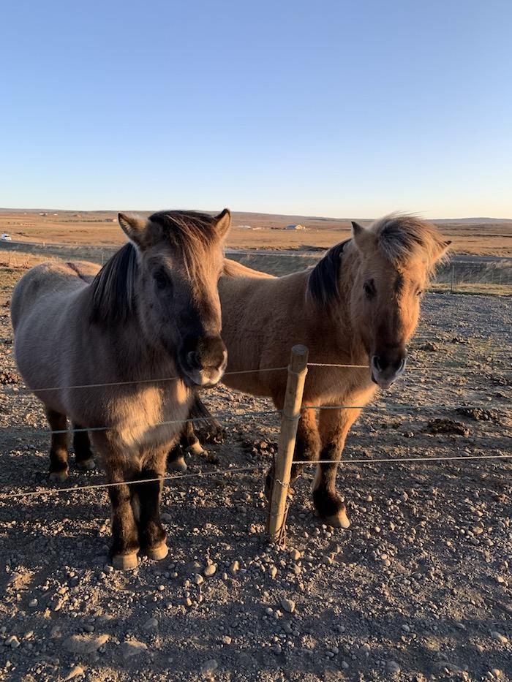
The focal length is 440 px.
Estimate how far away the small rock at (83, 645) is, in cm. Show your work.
Endpoints: (64, 641), (108, 640)
Real span ~ 26.3 cm
Span in the image = sqrt((108 - 64)**2 + (641 - 640)**2) = 44 px
Depth = focal length * real span / span in the image = 440 * 26.3 / 44 = 263.0 cm
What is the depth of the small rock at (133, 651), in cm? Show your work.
Endpoints: (121, 653), (145, 644)
Real span ~ 15.3 cm
Span in the image = sqrt((145 - 121)**2 + (653 - 644)**2) = 26 px
Depth = focal length * real span / span in the image = 440 * 15.3 / 26 = 258.9 cm
